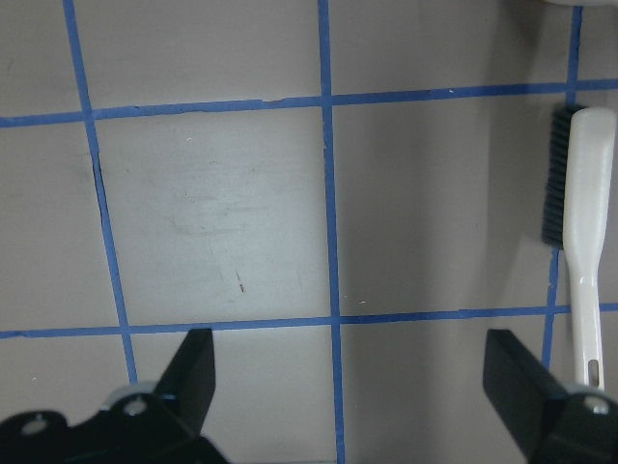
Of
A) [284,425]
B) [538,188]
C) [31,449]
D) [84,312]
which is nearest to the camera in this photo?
[31,449]

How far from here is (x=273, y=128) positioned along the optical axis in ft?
1.472

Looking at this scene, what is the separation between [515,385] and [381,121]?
358 millimetres

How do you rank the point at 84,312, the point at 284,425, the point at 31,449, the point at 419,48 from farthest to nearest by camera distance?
1. the point at 284,425
2. the point at 84,312
3. the point at 419,48
4. the point at 31,449

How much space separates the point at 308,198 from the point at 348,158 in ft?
0.190

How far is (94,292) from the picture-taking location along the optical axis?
495 millimetres

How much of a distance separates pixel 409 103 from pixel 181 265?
0.953 ft

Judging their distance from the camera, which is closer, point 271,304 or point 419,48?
point 419,48

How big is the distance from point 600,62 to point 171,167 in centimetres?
43.2

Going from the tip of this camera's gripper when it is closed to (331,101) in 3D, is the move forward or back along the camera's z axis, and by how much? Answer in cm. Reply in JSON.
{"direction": "forward", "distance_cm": 28.3}

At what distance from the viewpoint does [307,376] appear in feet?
1.708

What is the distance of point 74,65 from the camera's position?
434mm

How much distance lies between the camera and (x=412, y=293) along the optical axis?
0.494m

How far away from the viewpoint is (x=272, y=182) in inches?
18.22

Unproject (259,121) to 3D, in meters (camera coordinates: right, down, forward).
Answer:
(-0.057, -0.108, 0.447)

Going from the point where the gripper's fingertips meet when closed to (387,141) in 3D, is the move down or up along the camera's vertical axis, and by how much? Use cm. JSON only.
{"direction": "up", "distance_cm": 12.7}

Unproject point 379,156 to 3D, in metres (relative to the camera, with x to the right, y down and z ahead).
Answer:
(0.064, -0.075, 0.455)

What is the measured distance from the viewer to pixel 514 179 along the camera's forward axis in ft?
1.512

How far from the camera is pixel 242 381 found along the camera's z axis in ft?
1.715

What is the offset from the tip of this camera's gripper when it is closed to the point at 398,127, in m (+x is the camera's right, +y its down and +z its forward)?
(0.069, -0.141, 0.289)

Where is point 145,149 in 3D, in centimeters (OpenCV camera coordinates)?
(-17.3, -8.2, 45.5)

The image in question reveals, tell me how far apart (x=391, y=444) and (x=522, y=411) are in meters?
0.477

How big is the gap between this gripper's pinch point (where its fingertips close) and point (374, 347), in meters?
0.368

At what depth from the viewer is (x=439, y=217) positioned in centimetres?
47.2

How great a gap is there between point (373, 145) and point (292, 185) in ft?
0.299

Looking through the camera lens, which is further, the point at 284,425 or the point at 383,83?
the point at 284,425

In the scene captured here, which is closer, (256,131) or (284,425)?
(256,131)
